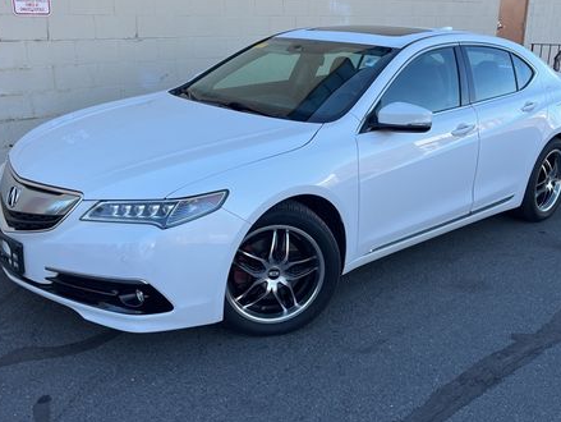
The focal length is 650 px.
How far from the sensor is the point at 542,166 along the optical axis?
5.30 meters

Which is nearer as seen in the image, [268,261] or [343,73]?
[268,261]

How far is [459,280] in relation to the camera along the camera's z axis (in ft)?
14.2

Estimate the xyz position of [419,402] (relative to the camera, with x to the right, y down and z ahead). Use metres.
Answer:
(0.64, 0.88, 3.02)

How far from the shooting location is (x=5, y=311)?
3.71 meters

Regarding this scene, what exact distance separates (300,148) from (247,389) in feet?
4.09

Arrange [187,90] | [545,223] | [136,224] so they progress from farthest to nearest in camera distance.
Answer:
[545,223] > [187,90] > [136,224]

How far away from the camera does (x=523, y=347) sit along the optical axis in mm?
3514

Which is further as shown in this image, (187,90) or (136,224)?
(187,90)

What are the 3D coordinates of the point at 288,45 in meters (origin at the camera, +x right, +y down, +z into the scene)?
(0.06, -1.21, 4.73)

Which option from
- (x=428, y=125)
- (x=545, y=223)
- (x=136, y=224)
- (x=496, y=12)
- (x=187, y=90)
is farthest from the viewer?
(x=496, y=12)

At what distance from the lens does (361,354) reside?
11.2ft

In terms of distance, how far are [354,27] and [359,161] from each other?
179cm

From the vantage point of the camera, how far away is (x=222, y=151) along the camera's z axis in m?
3.30

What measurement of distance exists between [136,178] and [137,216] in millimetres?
206

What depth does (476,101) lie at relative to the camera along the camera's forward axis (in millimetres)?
4519

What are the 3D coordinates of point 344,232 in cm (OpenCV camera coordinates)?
(36, 12, 366)

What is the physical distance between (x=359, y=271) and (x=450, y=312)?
74cm

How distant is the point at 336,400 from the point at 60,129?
2270mm

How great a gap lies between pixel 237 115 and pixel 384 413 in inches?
74.4

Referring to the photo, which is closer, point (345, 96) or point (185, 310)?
point (185, 310)

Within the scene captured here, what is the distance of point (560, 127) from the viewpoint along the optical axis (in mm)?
5261

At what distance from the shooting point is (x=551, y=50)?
13.1 metres
